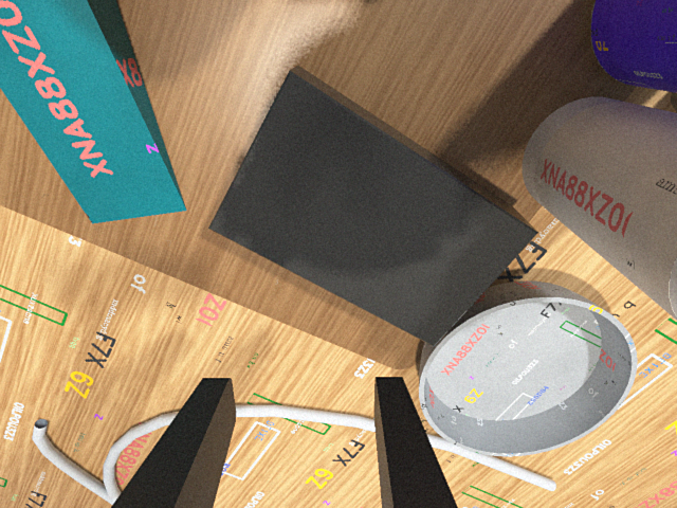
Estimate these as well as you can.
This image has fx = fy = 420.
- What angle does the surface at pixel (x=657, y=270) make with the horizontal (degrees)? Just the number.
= 90
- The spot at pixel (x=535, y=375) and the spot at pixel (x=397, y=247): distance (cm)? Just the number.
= 13.1
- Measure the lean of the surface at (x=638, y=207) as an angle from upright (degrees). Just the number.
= 0
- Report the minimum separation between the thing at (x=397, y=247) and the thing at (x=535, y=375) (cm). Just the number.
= 0.7
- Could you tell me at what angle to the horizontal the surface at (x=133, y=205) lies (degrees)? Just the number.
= 14
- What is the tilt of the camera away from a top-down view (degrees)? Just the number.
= 27
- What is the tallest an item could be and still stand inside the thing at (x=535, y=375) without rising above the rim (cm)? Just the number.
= 2.0
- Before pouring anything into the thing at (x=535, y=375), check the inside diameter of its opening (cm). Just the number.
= 10.3
